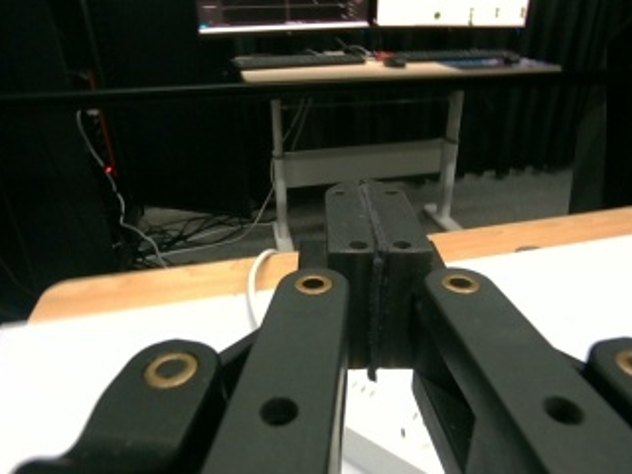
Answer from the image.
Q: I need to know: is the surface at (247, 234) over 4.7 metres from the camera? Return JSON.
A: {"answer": false}
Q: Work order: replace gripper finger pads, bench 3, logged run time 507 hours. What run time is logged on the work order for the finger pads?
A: The logged run time is 507 hours.
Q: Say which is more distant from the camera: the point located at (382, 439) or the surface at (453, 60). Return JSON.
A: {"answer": "surface at (453, 60)"}
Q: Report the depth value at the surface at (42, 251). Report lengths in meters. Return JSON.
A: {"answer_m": 1.39}
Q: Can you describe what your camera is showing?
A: Black gripper fingers are closed over a white-topped table with a wooden edge, and behind it is a desk with two lit screens, keyboards and loose cables on the floor.
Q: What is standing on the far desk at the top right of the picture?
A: It is a monitor with a bright, mostly white screen.
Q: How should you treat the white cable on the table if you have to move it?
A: Lift it gently, without yanking.
